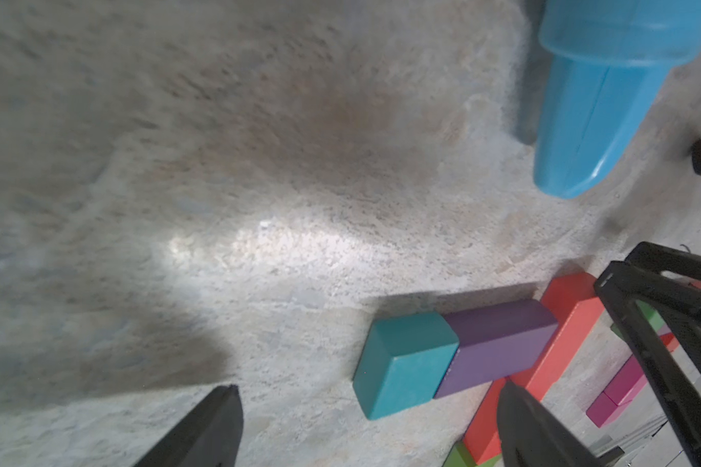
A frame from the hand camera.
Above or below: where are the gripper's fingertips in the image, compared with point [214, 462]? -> above
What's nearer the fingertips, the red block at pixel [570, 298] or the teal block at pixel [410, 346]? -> teal block
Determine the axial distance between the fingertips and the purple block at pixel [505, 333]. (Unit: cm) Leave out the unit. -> 3.5
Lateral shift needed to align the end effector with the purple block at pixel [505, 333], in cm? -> 5.2 right
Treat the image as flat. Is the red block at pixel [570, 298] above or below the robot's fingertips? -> above
